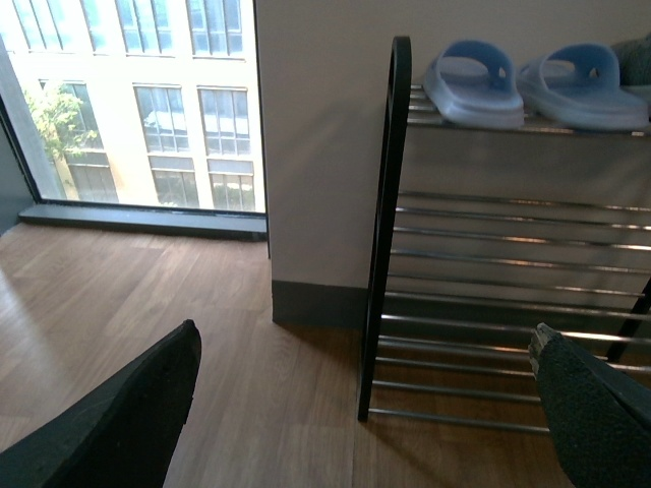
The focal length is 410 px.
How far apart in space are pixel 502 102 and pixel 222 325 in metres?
0.627

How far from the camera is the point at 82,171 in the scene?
126.4 centimetres

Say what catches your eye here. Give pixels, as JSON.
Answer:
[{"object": "large window", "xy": [131, 101]}]

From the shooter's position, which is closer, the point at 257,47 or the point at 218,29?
the point at 257,47

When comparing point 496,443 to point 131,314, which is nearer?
point 496,443

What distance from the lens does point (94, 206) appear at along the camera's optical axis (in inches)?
50.51

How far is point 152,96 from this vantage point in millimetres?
1121

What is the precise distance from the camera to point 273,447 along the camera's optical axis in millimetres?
608

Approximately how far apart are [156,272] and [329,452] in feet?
2.085

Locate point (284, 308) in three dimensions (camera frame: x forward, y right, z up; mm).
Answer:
(816, -82, -118)

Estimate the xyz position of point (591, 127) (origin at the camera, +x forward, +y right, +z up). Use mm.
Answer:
(416, 276, 126)

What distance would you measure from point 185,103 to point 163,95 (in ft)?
0.210

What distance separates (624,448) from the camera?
2.77 inches

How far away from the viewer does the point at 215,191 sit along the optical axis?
1.255 metres

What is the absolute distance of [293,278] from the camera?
784 mm

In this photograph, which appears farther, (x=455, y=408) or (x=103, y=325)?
(x=103, y=325)

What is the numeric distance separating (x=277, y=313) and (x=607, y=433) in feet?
2.524

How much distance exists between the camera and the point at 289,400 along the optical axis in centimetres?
67.5
